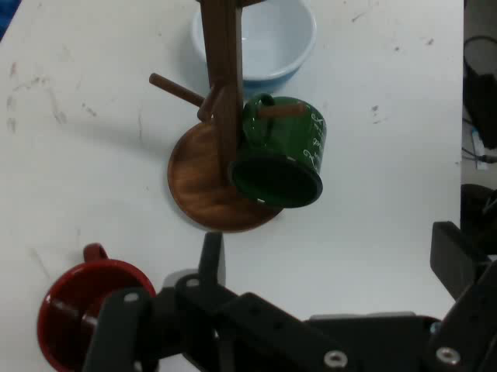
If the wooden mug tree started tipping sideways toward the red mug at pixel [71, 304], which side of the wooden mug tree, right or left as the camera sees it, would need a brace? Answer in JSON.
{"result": "left"}
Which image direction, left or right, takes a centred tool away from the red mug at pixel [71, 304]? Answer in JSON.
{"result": "right"}
